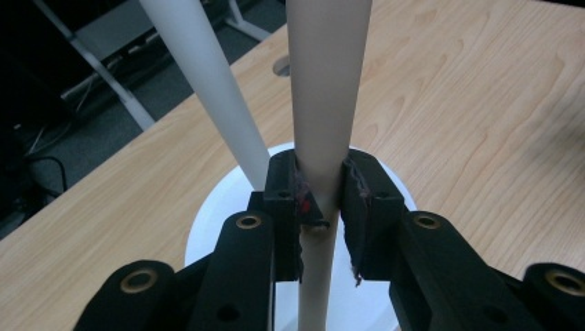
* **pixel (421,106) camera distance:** 12.7 inches
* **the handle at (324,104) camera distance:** 3.1 inches
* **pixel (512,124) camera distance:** 11.2 inches
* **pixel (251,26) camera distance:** 62.3 inches
